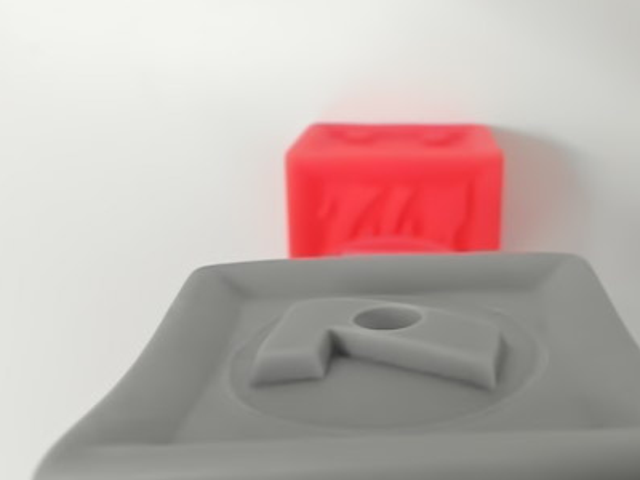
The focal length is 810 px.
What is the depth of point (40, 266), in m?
0.265
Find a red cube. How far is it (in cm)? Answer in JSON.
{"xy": [392, 188], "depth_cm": 20.5}
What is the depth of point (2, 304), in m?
0.268
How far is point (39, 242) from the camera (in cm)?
26.2
